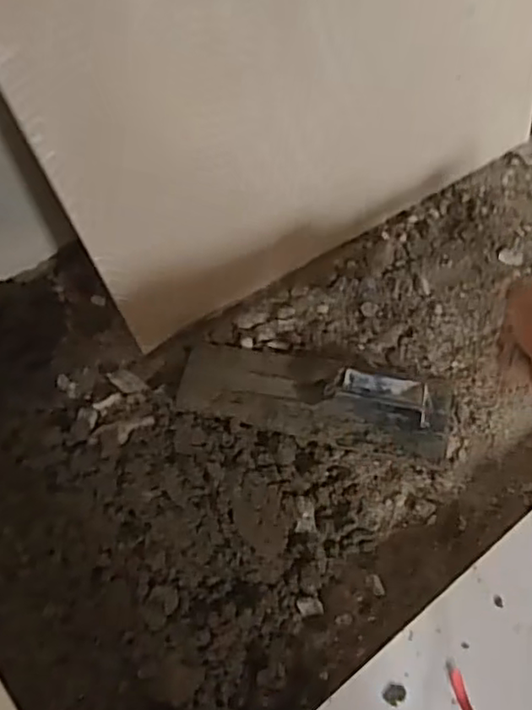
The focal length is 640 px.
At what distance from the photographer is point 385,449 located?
0.688 m

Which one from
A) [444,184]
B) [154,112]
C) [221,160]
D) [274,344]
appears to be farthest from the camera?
[444,184]

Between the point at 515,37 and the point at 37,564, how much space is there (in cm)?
78.9

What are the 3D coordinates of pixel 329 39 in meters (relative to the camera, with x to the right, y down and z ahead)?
(0.064, -0.306, 0.665)

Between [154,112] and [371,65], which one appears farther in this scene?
[371,65]

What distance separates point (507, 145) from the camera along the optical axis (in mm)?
909

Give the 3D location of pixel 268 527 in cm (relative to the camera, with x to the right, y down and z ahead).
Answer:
(0.3, 17.1, 61.9)

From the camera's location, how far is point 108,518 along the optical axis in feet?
2.129

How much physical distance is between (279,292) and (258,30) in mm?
288

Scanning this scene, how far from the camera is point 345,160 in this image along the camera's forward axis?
2.515 feet

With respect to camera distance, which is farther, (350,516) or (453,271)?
(453,271)

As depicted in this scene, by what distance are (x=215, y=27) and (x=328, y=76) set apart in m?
0.136

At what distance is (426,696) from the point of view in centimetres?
53.1

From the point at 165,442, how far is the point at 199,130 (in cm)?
31.8

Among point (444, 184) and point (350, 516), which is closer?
point (350, 516)

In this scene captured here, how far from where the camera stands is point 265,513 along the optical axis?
2.039 ft

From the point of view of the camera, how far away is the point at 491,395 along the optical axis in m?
0.723

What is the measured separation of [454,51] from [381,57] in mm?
100

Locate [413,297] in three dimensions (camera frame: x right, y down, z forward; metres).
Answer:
(0.182, -0.067, 0.795)

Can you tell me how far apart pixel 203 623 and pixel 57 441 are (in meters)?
0.251

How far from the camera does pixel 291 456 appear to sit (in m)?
0.683

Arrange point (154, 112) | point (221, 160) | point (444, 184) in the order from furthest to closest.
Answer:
point (444, 184)
point (221, 160)
point (154, 112)

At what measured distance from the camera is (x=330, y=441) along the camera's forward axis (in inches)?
27.37
